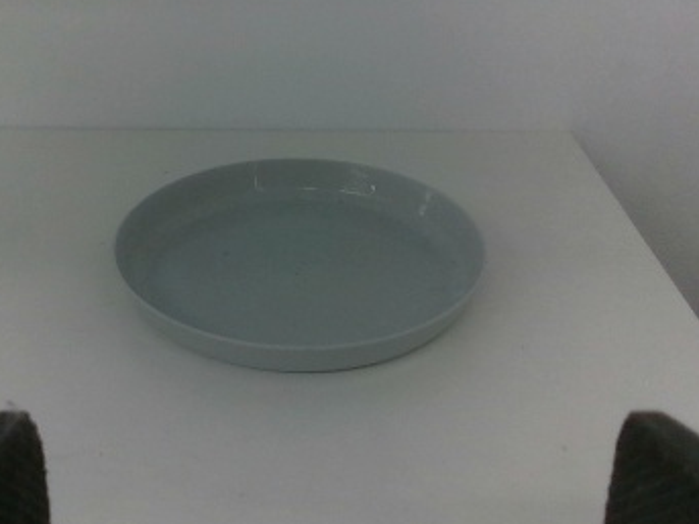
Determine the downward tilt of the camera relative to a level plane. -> 31°
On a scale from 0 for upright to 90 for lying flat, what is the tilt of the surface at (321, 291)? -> 88°
